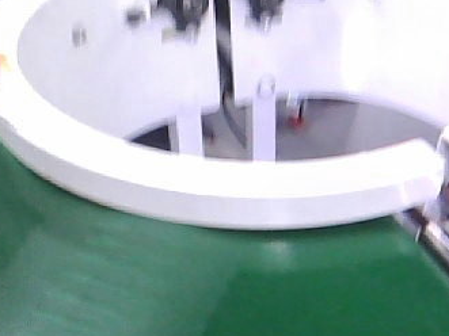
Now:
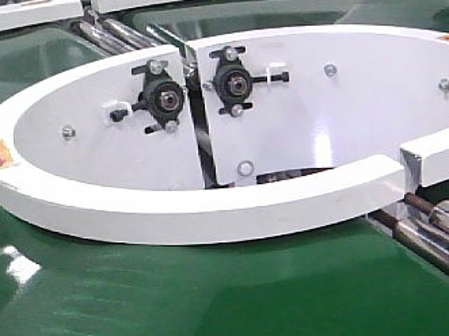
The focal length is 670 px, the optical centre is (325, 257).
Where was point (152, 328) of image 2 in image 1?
[151, 330]
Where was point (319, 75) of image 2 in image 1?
out of view
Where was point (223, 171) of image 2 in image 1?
[241, 85]
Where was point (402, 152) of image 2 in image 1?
[444, 143]
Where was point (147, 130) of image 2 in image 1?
[164, 34]
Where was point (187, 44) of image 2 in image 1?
out of view
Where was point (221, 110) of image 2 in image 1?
[248, 17]
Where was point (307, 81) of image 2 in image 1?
out of view
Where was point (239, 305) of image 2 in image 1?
[246, 313]
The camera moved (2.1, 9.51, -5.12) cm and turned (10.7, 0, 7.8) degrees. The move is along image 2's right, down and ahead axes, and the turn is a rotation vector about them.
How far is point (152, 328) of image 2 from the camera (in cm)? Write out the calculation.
Match in image 1: (151, 330)
Lens distortion: small
With the camera's turn undone = (151, 330) rotated by (-10.7, 0, -7.8) degrees = (164, 485)
Parallax in y = 485 - 328 = 157 px
Pixels from centre = 485 - 257 = 228 px
Depth = (focal length * move down - pixels from centre * move ahead) / parallax = (670 * 9.51 - 228 * (-5.12)) / 157 = (6371.7 - (-1167.36)) / 157 = 7539.06 / 157 = 48.0 cm
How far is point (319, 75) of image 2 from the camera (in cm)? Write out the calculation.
Match in image 1: out of view, so can't triangulate
Depth by eye ~ 107.5 cm
